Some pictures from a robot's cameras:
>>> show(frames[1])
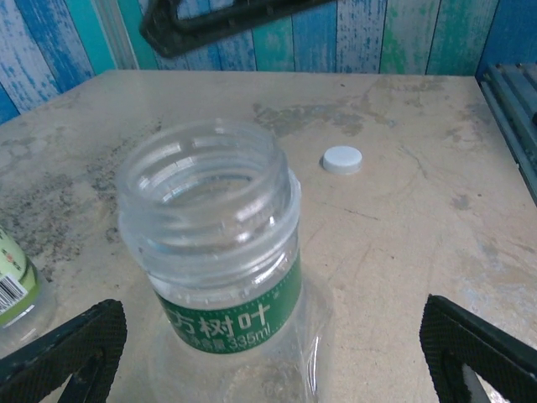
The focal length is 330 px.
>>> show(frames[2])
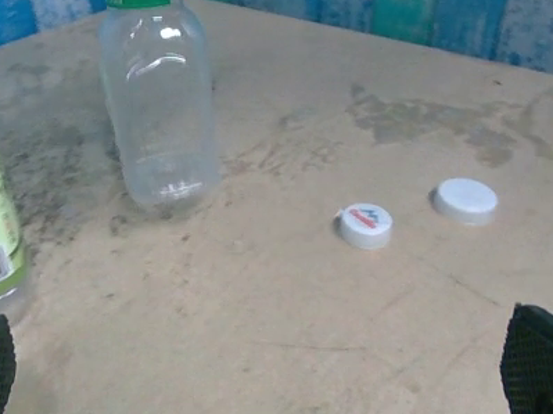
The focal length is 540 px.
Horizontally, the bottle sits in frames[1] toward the left.
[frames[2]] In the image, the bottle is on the left.
